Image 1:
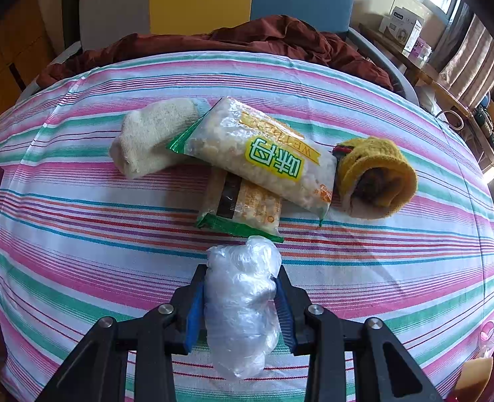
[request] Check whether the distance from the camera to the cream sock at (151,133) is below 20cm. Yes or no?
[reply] Yes.
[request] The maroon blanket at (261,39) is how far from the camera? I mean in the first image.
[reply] 31.6cm.
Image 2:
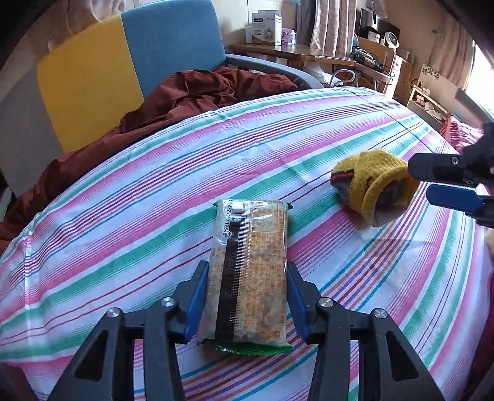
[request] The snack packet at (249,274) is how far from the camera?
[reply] 10.3cm.
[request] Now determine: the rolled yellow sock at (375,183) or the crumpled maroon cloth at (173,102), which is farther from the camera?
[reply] The crumpled maroon cloth.
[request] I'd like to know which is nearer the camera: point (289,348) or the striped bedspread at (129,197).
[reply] Point (289,348).
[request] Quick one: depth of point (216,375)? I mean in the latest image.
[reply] 8.4cm.
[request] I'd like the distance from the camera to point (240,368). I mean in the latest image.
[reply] 8.7cm.
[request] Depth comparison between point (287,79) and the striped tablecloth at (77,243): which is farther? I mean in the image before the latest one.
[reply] Point (287,79).
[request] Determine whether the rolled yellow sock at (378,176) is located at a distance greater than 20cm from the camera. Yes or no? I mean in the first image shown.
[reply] No.
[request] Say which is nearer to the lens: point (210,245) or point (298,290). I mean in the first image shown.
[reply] Point (298,290).
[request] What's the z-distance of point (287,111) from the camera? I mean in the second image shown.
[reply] 24.5cm.
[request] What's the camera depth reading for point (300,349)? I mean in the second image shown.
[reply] 9.3cm.
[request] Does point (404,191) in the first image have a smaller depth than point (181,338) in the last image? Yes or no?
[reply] No.
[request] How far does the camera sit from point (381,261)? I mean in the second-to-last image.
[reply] 13.3cm.
